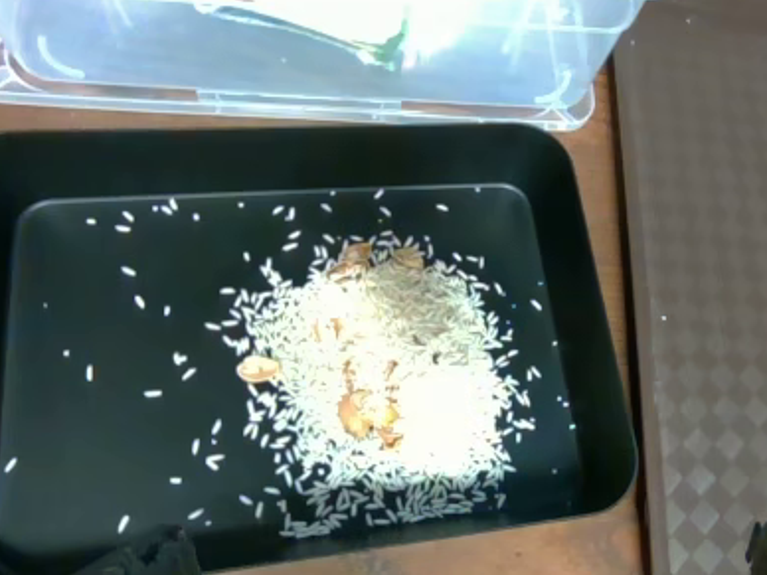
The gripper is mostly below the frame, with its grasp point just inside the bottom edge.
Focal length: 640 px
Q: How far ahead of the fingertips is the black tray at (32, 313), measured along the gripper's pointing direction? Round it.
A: 18 centimeters.
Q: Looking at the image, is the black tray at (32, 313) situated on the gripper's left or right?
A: Left.
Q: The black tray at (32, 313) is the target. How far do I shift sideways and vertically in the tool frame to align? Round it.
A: Left by 19 centimeters, then down by 5 centimeters.
